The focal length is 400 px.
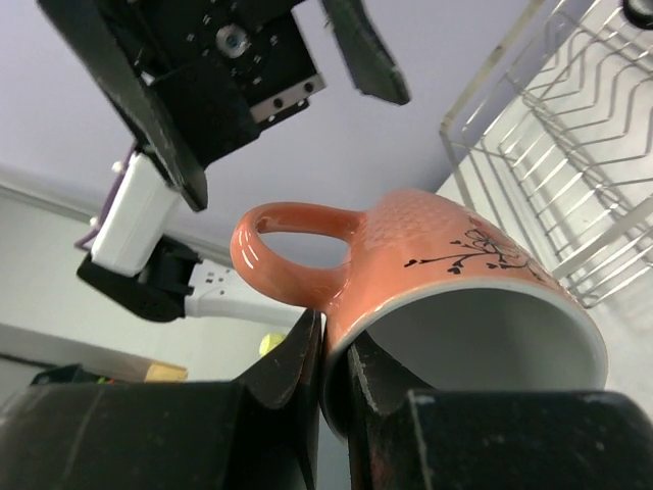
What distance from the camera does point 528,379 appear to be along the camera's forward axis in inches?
5.55

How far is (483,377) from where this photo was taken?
0.495ft

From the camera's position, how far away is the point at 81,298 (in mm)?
2314

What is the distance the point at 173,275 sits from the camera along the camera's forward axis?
19.26 inches

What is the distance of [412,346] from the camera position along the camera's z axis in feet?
0.524

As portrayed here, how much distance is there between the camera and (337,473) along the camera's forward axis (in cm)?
71.1

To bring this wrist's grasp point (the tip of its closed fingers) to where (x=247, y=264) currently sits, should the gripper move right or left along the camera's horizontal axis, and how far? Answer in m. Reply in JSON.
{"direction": "left", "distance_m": 0.027}

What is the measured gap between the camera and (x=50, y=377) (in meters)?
2.167

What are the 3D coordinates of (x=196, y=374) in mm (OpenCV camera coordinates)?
(-803, 712, 2319)

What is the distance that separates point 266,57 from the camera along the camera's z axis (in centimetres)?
22.0

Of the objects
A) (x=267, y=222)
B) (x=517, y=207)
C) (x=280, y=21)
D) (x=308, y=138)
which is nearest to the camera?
(x=267, y=222)

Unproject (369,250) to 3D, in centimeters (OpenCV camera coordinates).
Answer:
(1.1, 0.0, 13.1)

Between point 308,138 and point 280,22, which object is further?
point 308,138

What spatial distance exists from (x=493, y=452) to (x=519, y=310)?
5.06 inches

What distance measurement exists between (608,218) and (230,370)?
232.6 centimetres

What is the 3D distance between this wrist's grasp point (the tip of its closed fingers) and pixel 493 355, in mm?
66

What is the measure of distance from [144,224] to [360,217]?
0.323 m

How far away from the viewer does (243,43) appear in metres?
0.214

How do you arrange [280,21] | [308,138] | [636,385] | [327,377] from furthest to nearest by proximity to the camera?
1. [308,138]
2. [636,385]
3. [280,21]
4. [327,377]

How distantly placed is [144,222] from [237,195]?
0.379 meters

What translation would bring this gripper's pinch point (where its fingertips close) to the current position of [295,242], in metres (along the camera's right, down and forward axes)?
(-0.084, -0.037, 0.730)

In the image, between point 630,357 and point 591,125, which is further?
point 591,125

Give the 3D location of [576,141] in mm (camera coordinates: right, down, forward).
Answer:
(278, -126, 455)

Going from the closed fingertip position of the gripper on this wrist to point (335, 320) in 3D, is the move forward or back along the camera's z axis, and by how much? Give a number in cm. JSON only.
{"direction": "back", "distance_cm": 3.3}

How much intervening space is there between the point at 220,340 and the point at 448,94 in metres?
2.198

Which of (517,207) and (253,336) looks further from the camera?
(253,336)

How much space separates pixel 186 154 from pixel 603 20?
1.783 ft
